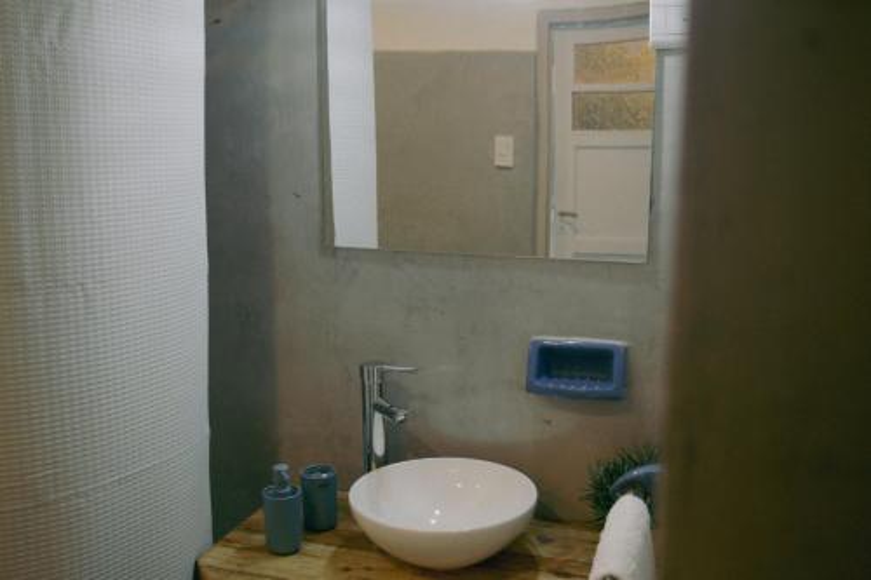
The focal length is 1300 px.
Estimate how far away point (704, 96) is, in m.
1.103
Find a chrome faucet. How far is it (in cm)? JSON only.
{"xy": [377, 411], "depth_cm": 239.9}
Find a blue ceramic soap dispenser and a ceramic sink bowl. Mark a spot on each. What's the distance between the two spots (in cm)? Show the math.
Blue ceramic soap dispenser: pixel (283, 512), depth ~ 226.6 cm
Ceramic sink bowl: pixel (443, 509), depth ~ 236.8 cm
Gap in the image plane ~ 27.9 cm
Depth gap = 236.8 - 226.6 = 10.2 cm
Distance = sqrt(gap in the image plane**2 + depth gap**2) = sqrt(27.9**2 + 10.2**2) = 29.7 cm
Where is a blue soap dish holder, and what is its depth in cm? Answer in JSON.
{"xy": [577, 368], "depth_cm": 236.9}
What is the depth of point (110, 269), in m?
2.049
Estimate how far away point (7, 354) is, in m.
1.981
